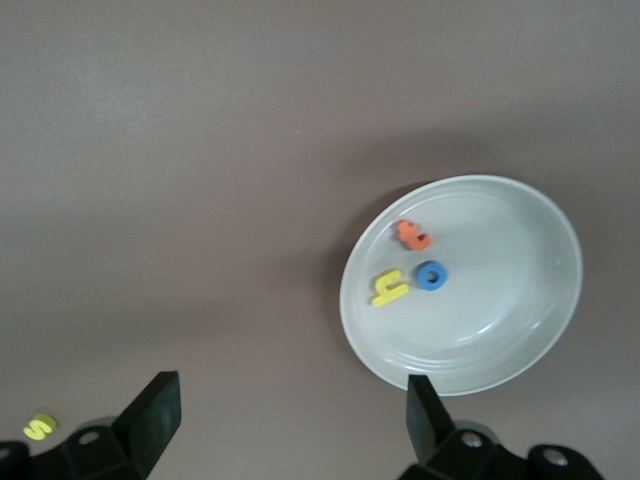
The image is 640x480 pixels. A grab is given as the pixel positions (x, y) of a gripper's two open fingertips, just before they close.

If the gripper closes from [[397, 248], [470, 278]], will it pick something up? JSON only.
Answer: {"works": false, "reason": "blocked"}

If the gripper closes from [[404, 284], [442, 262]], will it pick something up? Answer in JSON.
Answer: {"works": false, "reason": "blocked"}

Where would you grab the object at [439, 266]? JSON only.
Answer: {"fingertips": [[421, 296], [437, 249]]}

